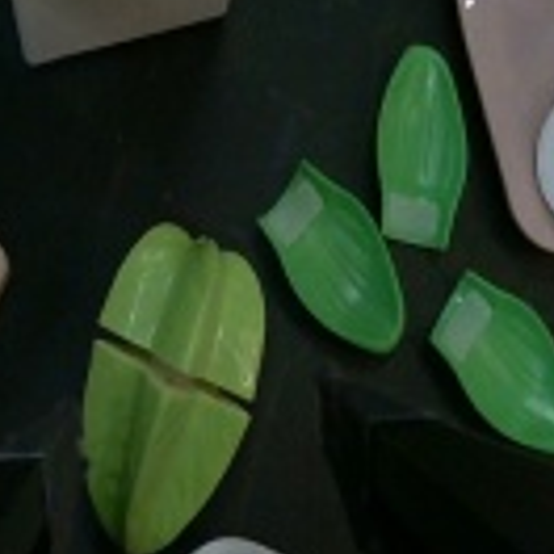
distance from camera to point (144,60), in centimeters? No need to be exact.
24 cm
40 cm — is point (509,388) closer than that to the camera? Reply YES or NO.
YES
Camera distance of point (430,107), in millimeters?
244 mm
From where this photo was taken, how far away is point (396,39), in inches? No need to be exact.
10 in
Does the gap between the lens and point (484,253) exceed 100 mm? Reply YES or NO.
YES
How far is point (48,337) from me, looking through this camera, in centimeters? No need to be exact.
22 cm
